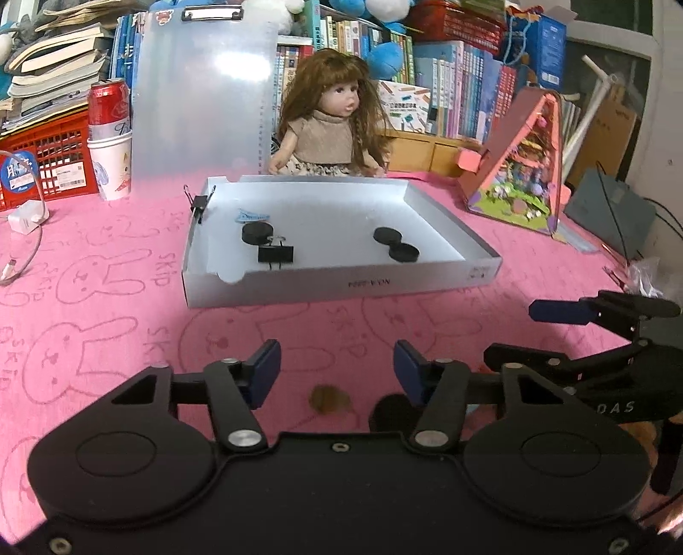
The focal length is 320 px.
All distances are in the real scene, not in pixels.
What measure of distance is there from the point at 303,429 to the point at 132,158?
1.479 feet

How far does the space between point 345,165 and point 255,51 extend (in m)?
0.244

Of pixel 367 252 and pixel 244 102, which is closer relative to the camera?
pixel 367 252

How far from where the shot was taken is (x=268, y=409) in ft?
0.575

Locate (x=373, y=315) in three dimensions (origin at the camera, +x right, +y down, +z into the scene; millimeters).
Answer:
(28, 38, 260)

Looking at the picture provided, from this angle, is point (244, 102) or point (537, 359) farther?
point (244, 102)

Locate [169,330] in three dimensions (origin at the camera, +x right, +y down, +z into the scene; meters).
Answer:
(-0.127, 0.046, 0.211)

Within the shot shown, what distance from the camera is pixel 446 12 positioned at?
0.493 metres

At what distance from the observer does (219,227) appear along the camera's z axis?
1.113 ft

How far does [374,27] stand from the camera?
0.505m

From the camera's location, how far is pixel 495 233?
45.4cm

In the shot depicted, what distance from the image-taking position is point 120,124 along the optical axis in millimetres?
343

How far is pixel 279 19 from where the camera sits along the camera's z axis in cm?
39.5

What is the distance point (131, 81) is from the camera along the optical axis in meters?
0.354

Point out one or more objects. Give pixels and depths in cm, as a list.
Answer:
- red can (109,106): 31.2 cm
- small blue clip (252,216): 36.4 cm
- shallow white tray (341,283): 25.8 cm
- black binder clip (275,255): 29.4 cm
- black disc (391,416): 17.0 cm
- long-haired doll (333,124): 46.3 cm

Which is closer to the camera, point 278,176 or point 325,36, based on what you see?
point 278,176

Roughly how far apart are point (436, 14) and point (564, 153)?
17.87 inches

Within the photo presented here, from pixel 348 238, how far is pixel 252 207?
0.435ft
